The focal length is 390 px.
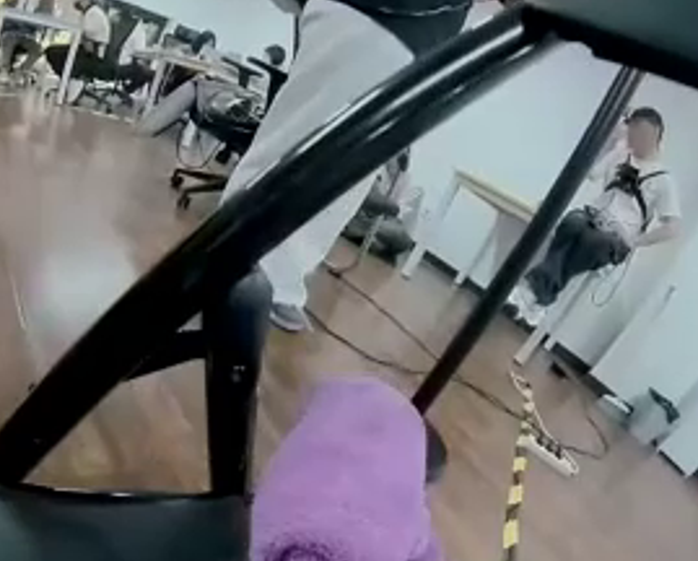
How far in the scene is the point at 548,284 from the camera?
180.9 centimetres

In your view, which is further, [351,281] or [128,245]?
[351,281]

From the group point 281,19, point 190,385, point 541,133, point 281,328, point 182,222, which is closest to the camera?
point 190,385

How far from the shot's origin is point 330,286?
1.73 m

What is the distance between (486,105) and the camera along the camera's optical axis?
3.00m

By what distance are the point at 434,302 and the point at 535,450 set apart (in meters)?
1.19

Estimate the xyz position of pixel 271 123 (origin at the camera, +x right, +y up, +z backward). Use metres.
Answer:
(-0.176, 0.366, -0.898)

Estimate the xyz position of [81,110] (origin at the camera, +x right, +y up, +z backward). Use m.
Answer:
(-2.474, 1.713, -3.270)

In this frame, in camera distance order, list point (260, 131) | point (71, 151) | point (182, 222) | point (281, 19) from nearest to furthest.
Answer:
point (260, 131) < point (182, 222) < point (71, 151) < point (281, 19)

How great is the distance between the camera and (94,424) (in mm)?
566

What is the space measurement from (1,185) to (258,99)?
1.15 meters

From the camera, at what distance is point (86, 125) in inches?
106.87

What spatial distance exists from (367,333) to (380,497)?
4.499 ft

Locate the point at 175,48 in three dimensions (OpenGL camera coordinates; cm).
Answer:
(-191.3, 270.6, -409.4)

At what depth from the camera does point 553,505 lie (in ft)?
3.15

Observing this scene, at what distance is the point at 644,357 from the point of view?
2.18 metres

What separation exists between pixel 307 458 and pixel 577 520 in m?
1.27

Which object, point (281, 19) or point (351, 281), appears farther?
point (281, 19)

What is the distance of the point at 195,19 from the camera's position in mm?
4531

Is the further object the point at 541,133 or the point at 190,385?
the point at 541,133

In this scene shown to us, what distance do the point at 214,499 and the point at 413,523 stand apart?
10.5 cm

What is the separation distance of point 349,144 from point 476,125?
10.910 feet

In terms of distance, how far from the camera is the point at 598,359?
97.53 inches
